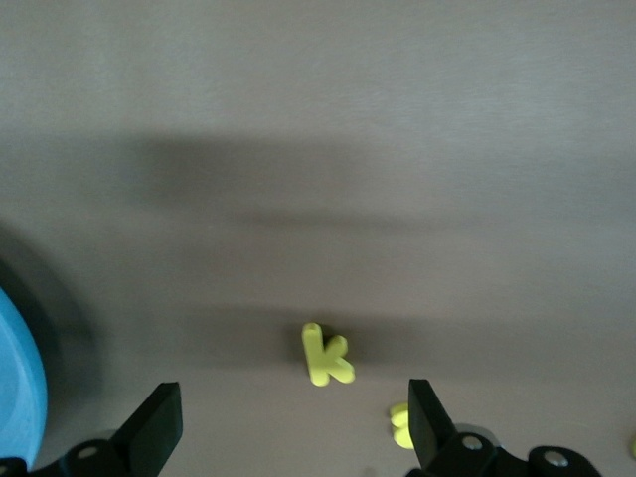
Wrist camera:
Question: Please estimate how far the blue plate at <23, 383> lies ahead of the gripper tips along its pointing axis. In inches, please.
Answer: 1.4 in

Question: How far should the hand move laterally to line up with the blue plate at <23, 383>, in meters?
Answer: 0.146 m to the left

